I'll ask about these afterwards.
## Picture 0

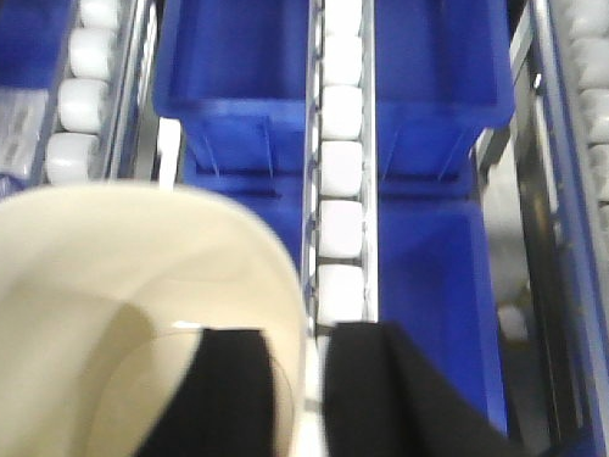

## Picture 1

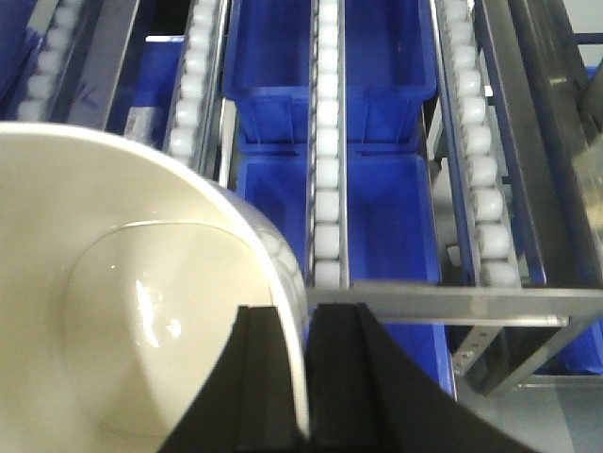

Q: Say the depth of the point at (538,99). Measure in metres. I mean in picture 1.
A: 0.48 m
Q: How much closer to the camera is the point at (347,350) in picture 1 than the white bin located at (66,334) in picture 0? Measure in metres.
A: 0.15 m
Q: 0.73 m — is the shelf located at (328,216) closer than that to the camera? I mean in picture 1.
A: Yes
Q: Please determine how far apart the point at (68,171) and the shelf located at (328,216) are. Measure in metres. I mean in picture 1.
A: 0.30 m
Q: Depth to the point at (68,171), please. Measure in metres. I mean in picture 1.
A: 0.14 m
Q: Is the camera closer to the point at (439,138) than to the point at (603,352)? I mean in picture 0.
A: No
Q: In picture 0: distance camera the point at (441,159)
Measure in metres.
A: 0.68 m
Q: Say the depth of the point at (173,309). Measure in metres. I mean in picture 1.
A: 0.19 m
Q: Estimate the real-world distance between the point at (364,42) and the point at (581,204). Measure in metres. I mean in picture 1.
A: 0.65 m
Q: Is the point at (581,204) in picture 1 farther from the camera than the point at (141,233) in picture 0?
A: Yes
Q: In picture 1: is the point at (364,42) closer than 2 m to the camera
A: Yes
